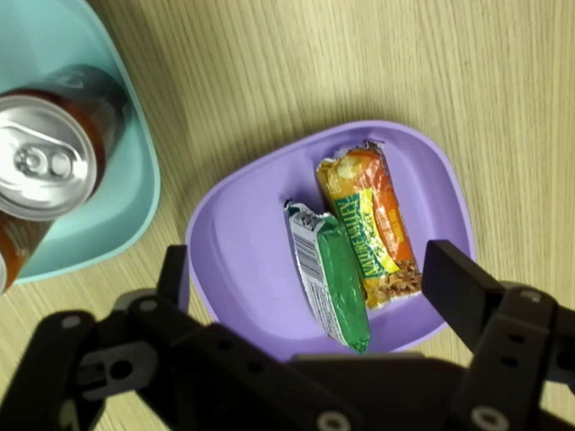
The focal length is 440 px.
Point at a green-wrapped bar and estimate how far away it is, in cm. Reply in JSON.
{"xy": [339, 278], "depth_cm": 29.2}
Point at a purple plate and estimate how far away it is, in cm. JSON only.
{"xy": [251, 263], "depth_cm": 33.9}
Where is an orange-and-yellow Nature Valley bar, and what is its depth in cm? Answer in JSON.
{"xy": [370, 224], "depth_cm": 28.5}
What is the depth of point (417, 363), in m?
0.097
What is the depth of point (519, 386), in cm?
8.0
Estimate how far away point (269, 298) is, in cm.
35.2
